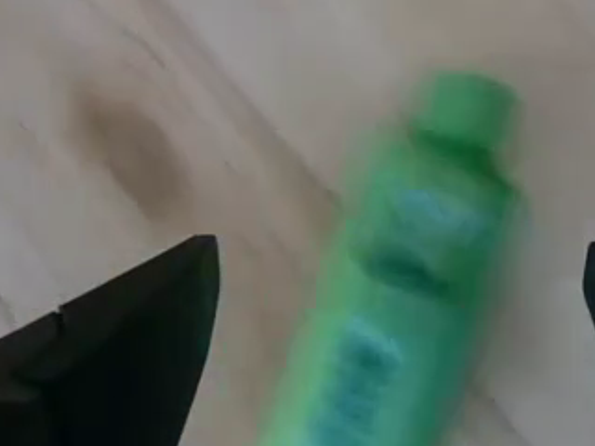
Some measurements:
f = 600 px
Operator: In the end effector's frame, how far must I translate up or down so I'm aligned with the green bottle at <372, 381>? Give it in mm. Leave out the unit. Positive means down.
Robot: 29
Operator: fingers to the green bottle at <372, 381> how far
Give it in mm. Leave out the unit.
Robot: 30
